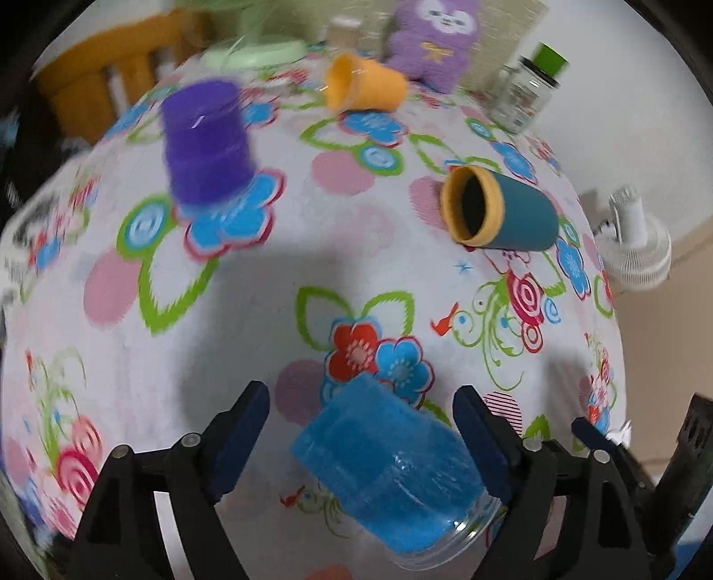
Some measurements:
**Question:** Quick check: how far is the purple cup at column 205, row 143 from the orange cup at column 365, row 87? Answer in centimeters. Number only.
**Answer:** 16.6

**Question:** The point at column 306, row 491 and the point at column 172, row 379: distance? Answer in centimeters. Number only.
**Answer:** 9.9

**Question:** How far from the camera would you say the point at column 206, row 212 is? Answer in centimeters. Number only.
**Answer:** 16.4

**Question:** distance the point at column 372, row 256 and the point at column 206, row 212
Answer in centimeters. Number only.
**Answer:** 12.4

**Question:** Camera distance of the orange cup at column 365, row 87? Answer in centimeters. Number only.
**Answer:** 19.5

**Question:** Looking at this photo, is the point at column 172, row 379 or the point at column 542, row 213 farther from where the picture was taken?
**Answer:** point at column 542, row 213

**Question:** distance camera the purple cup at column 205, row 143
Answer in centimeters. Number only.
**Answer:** 11.8

